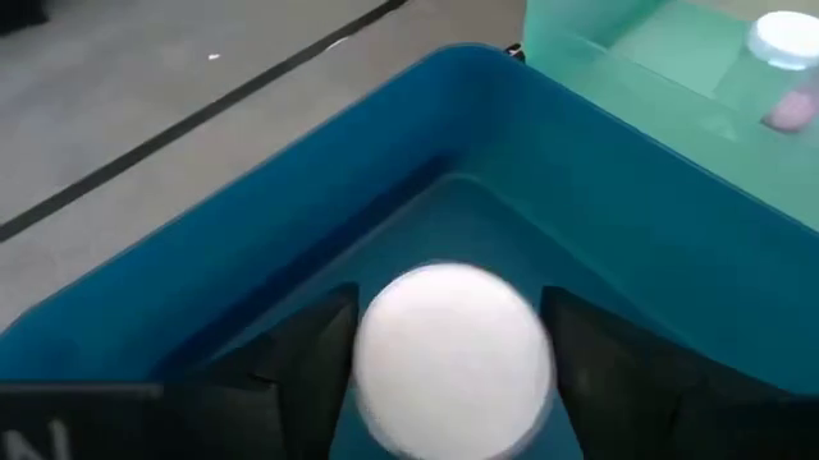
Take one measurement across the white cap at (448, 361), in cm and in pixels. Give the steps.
Physical span: about 4.4 cm
Edge pixels: (355, 361), (552, 361)
Span in the image = 552 - 355 = 197 px
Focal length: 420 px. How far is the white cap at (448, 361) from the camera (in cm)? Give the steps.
Depth = focal length * physical span / span in the image = 420 * 4.4 / 197 = 9.4 cm
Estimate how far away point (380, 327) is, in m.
0.10
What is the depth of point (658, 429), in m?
0.06
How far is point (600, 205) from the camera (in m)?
0.17
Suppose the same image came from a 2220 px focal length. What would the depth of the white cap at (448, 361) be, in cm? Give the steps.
Depth = focal length * physical span / span in the image = 2220 * 4.4 / 197 = 49.6 cm
